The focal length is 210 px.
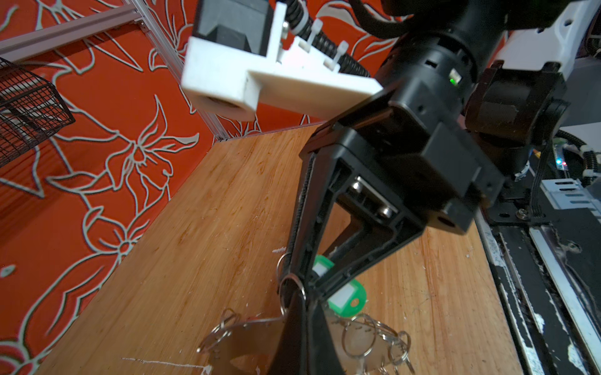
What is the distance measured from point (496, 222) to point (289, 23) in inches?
13.56

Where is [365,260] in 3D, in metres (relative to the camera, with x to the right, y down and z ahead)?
(0.033, 0.040, 0.114)

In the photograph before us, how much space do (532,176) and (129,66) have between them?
2.958 feet

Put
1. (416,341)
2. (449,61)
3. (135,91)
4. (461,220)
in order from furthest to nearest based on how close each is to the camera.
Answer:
(135,91), (416,341), (449,61), (461,220)

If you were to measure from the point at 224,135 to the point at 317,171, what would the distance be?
834mm

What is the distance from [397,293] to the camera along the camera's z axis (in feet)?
0.885

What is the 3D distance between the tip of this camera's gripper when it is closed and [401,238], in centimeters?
5.8

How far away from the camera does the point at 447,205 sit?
8.8 centimetres

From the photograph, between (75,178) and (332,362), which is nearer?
(332,362)

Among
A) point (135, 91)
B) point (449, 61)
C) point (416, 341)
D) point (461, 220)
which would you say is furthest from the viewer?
point (135, 91)

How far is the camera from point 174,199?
2.016 feet

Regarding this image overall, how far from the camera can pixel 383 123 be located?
0.090 m

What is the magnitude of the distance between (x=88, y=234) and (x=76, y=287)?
105mm

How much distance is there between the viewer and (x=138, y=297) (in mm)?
410

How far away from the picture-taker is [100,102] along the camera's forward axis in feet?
1.692

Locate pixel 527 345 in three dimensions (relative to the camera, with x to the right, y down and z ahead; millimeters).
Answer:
(219, 152, 206)

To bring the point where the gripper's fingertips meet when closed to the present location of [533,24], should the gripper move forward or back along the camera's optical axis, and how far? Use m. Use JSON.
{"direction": "forward", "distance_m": 0.029}

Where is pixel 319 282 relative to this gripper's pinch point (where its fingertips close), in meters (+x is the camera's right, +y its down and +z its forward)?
(0.008, 0.000, 0.017)

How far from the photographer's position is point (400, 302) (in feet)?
0.858

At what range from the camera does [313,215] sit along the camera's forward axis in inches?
3.98

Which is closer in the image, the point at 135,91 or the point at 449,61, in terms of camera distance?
the point at 449,61

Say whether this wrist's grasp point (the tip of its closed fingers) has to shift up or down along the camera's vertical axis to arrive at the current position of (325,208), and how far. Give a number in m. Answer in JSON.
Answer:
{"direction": "up", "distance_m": 0.038}

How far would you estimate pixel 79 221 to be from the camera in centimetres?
46.9

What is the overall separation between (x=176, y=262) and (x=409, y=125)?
50.7cm

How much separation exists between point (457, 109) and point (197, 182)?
2.186 feet

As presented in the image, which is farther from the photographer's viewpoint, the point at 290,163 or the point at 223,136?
the point at 223,136

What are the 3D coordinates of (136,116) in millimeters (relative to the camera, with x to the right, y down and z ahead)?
(-469, -169, 587)
